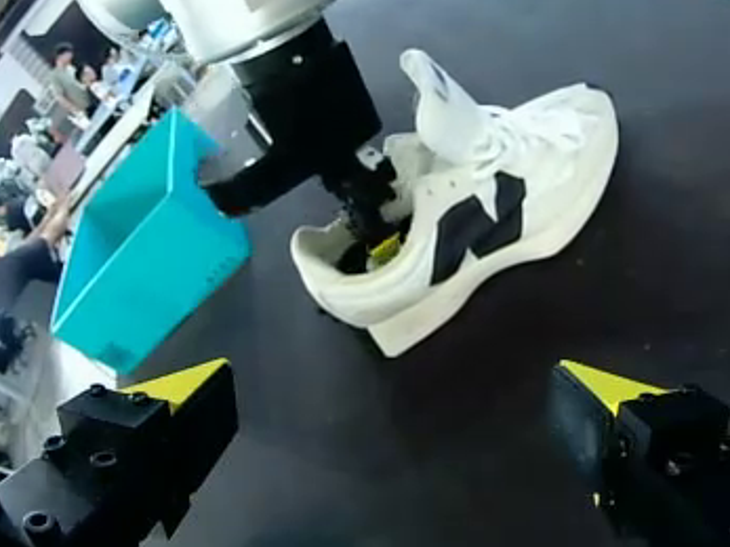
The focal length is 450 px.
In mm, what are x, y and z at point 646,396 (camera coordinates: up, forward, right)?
(-27, 74, 55)

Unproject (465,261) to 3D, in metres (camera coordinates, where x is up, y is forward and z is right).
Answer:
(0.007, 0.314, 0.072)

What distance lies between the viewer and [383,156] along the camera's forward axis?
26.4 centimetres

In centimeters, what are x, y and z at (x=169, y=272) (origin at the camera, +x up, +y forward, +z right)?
(-0.6, 53.4, -25.0)

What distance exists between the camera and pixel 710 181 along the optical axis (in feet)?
0.863

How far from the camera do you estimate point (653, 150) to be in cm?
30.7

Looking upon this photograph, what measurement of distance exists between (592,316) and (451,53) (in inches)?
16.85

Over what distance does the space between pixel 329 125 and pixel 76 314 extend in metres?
0.485

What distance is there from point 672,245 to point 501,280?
0.138 metres

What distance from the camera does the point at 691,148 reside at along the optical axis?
0.931 feet

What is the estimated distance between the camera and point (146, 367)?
1.920 feet

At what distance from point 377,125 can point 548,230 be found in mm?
151

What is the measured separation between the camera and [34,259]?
5.027 feet

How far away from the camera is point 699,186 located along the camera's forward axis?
26.8cm

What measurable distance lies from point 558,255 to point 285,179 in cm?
21.3

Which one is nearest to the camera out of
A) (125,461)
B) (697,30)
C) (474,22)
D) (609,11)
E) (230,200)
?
(125,461)

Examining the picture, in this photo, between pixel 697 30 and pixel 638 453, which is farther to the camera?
pixel 697 30

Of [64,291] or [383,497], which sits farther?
[64,291]

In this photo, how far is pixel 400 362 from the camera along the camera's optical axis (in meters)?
0.362

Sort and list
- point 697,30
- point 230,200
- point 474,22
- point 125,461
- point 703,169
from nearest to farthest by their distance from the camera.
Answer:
point 125,461 < point 230,200 < point 703,169 < point 697,30 < point 474,22

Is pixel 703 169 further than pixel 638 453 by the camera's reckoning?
Yes

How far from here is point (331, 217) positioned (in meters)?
0.512

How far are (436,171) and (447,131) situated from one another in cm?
3.2
